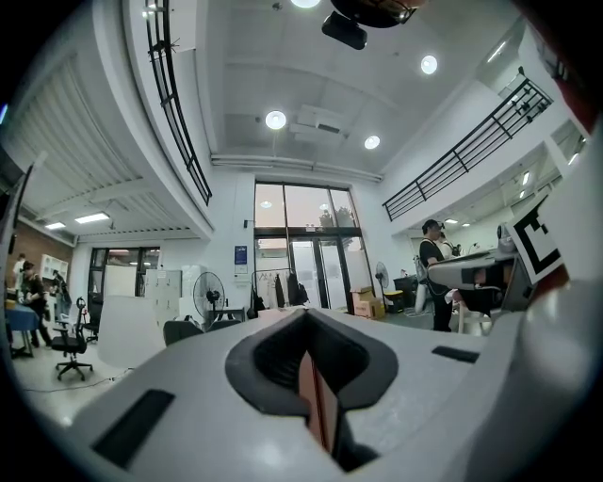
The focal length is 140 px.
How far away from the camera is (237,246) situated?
132.99 inches

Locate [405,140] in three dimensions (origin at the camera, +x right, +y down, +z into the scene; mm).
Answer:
(3940, -3742, 4083)

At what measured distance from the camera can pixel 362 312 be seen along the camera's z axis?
340.8 cm

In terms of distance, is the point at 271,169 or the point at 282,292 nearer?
the point at 282,292

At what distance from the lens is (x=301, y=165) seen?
14.633 ft

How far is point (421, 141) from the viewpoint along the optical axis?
3.505 m

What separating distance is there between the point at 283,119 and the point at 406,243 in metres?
6.138

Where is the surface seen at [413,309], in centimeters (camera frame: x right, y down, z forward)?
(292.9, 187.2, 297.7)

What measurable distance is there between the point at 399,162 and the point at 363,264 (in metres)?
4.186

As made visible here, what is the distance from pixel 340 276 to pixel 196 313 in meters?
3.822

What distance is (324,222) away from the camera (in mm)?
4688

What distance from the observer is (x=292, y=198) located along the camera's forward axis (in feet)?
15.288

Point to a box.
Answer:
(309,390)

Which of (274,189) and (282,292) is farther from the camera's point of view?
(274,189)

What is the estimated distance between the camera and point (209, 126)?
8.937 feet

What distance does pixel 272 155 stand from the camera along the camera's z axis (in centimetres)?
434.4

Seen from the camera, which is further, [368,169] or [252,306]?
[368,169]

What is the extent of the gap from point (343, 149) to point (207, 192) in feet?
15.675
